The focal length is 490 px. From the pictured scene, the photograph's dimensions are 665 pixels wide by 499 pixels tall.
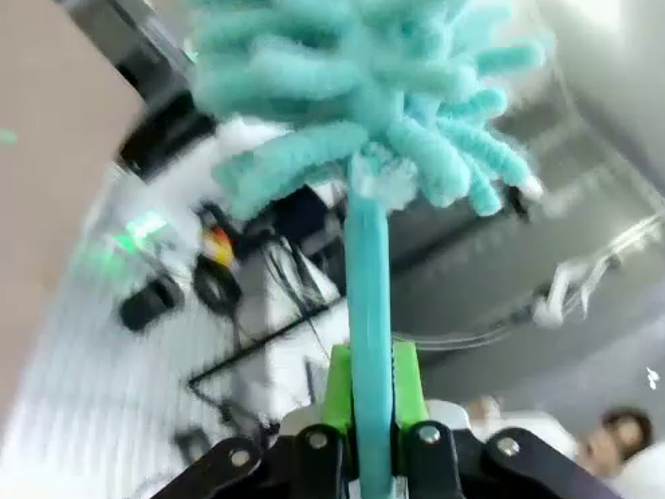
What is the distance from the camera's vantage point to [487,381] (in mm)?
2722

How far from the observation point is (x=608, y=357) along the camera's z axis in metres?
2.405

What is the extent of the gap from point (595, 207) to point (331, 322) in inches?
96.88

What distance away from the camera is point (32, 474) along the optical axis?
516mm

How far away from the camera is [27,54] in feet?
2.307

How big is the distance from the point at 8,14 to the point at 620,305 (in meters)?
3.050

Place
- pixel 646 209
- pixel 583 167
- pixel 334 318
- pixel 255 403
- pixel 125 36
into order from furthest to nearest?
pixel 583 167 > pixel 646 209 > pixel 125 36 > pixel 334 318 > pixel 255 403

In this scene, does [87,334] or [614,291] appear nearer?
[87,334]

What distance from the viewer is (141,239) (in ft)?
3.162

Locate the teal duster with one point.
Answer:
(353, 52)

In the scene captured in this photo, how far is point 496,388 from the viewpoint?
2.672 meters

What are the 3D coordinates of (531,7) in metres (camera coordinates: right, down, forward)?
(1.565, -1.911, 3.293)

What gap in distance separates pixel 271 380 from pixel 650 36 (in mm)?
2431

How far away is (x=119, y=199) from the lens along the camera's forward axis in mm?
993

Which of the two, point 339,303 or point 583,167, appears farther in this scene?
point 583,167

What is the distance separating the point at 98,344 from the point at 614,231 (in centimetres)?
303.6

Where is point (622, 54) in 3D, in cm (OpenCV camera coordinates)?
(171.1, -115.3, 235.8)

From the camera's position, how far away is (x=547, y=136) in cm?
358.4
